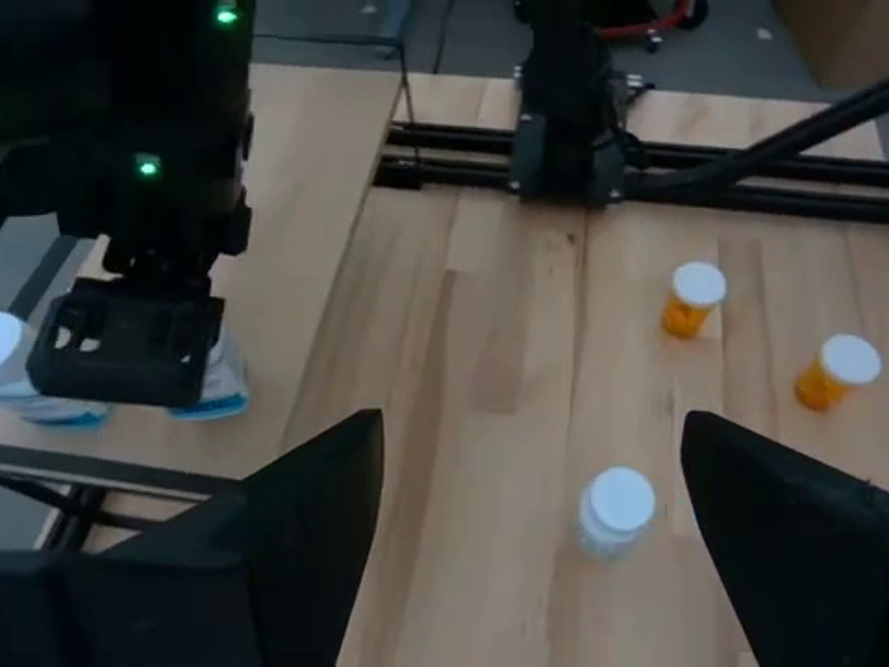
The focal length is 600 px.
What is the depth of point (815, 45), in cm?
203.2
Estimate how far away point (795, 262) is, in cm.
62.1
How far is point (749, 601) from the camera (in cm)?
8.6
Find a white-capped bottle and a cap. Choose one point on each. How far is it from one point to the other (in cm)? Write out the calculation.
White-capped bottle: at (223, 386), depth ≈ 33.5 cm
Cap: at (697, 284), depth ≈ 53.0 cm
Difference in the image plane ≈ 34.1 cm
Depth difference = 53.0 - 33.5 = 19.5 cm
Distance = √(difference in the image plane² + depth difference²) = √(34.1² + 19.5²) = 39.3 cm
